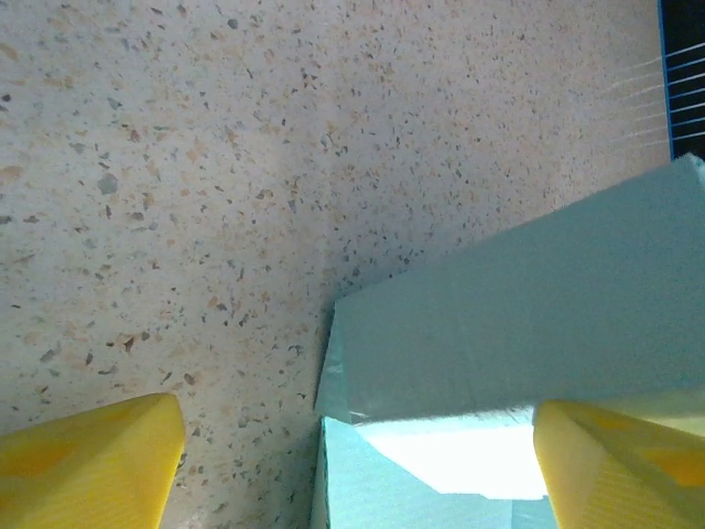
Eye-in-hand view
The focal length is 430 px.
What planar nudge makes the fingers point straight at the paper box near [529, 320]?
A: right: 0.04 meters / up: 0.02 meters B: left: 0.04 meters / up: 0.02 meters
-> A: right: 0.04 meters / up: 0.02 meters
